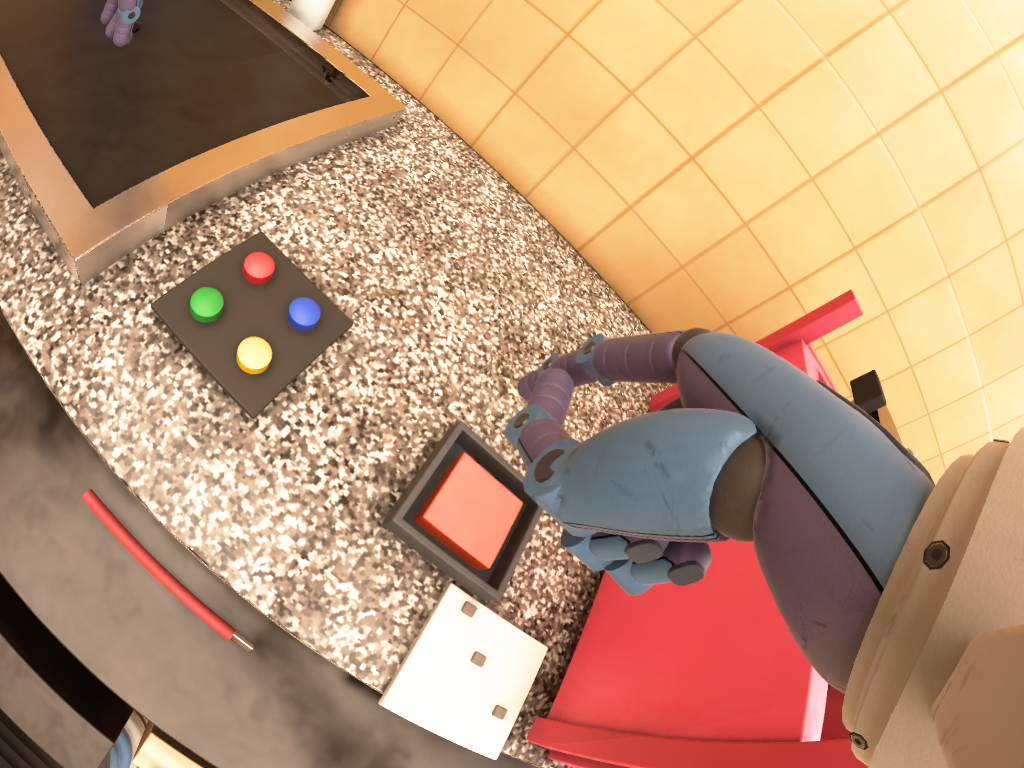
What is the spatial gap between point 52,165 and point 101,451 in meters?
0.265

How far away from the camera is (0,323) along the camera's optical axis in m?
0.221

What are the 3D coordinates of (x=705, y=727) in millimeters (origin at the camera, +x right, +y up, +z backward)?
(127, -226, -223)

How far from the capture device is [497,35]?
52.0 cm

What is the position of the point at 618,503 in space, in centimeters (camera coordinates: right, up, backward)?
(2.3, -2.6, -9.7)

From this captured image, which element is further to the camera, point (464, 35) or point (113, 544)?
point (464, 35)

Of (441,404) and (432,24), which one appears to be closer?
(441,404)

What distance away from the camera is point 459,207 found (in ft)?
1.882

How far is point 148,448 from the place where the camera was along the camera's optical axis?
0.256m

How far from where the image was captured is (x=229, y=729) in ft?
0.775

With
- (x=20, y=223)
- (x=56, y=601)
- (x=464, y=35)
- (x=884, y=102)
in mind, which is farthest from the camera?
(x=464, y=35)

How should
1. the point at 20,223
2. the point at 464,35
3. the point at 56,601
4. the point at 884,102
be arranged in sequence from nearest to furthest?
the point at 56,601 < the point at 20,223 < the point at 884,102 < the point at 464,35

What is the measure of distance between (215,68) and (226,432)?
18.87 inches

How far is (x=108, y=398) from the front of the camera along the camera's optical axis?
0.807 feet

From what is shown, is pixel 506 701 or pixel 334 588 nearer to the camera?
pixel 334 588

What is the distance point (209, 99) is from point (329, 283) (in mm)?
298

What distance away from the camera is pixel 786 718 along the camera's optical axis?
7.36 inches

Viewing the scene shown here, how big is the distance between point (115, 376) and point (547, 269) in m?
0.537

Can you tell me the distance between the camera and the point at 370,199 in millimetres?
484

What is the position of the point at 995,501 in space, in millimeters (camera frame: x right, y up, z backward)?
(58, -14, -32)

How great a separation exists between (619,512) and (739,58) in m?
0.601

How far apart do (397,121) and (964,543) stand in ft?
2.270

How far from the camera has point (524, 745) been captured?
0.325m
